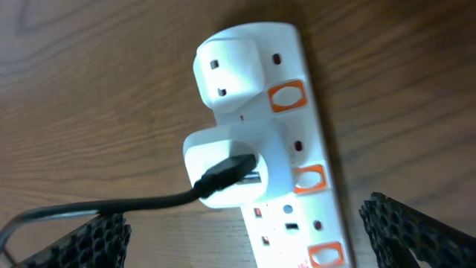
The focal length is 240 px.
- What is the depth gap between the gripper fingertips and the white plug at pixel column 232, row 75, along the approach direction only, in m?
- Around 0.081 m forward.
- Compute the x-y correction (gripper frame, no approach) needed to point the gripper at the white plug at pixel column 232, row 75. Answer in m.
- Shift 0.003 m left and 0.041 m up.
